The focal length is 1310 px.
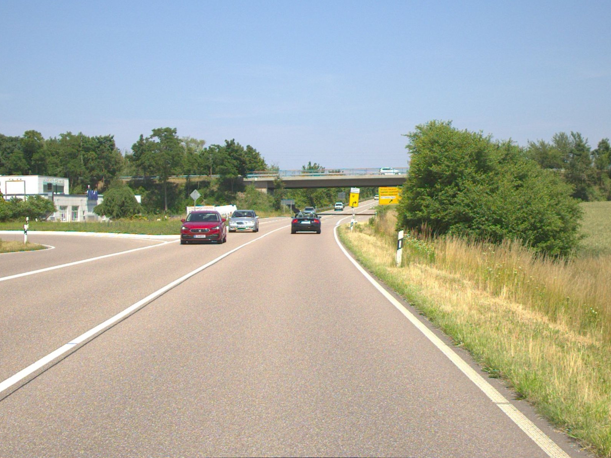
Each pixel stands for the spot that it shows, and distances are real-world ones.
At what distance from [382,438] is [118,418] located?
2.03m

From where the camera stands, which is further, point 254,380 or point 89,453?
point 254,380

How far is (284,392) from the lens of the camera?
1075cm

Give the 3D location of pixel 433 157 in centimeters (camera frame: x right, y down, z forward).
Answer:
(544, -300, 5567)

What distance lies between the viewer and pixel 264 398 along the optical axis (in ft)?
34.3

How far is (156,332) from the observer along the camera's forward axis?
622 inches

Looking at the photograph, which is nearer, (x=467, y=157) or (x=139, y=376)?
(x=139, y=376)

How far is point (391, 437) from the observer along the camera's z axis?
8.72 meters

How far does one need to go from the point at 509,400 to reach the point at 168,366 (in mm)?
3497

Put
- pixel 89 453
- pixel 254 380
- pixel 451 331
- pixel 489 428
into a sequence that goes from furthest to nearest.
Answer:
pixel 451 331, pixel 254 380, pixel 489 428, pixel 89 453

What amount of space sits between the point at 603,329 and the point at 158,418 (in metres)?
9.64

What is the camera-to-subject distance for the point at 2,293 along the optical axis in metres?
22.2

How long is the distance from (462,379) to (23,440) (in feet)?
14.7

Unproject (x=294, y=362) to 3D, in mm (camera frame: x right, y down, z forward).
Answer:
(-104, 1294, 12759)

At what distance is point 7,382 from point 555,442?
16.1ft

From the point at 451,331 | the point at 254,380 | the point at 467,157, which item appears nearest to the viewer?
the point at 254,380

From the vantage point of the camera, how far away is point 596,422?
871cm

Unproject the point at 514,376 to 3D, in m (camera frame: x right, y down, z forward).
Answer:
(1.83, 1.28, 11.49)

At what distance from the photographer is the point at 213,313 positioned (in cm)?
1856

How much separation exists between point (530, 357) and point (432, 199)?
42638 millimetres

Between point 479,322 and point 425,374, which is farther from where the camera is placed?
point 479,322

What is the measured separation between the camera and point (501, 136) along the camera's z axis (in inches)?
2158

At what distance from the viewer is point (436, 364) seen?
1274 centimetres
